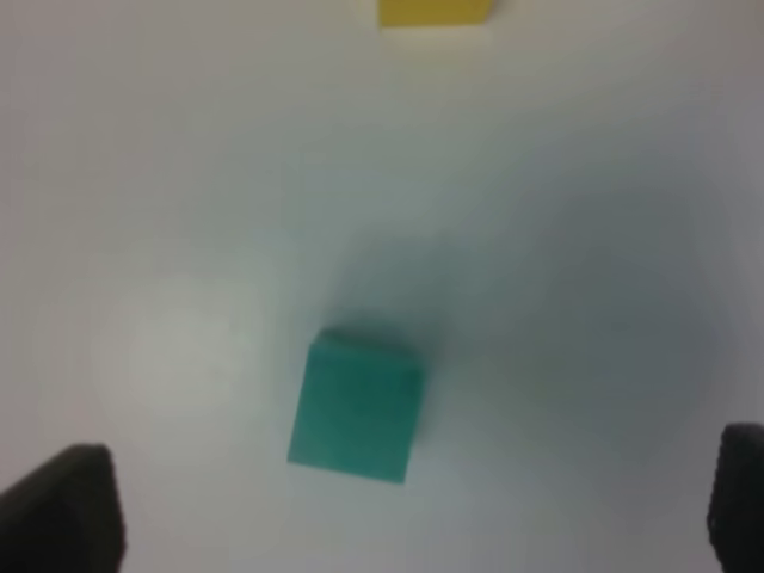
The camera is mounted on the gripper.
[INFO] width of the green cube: 0.04 m.
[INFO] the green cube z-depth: 0.24 m.
